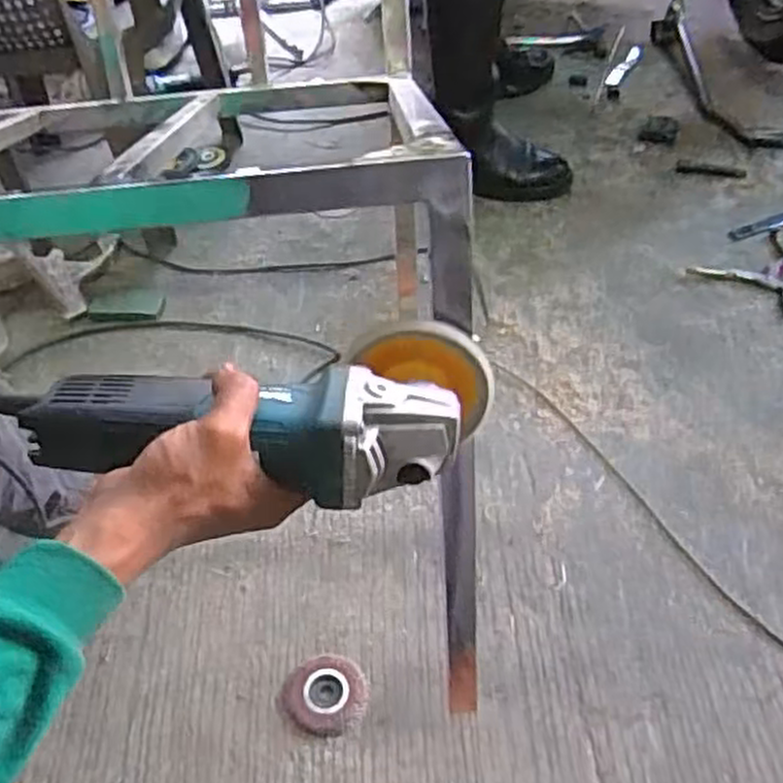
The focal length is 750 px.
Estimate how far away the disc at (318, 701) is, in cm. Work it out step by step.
Opposite edges: (279, 695), (369, 695)
Real span ≈ 10.1 cm
Span in pixels = 369 − 279 = 90 px
Distance = focal length × real span ÷ span in pixels = 750 × 10.1 ÷ 90 = 84.2 cm
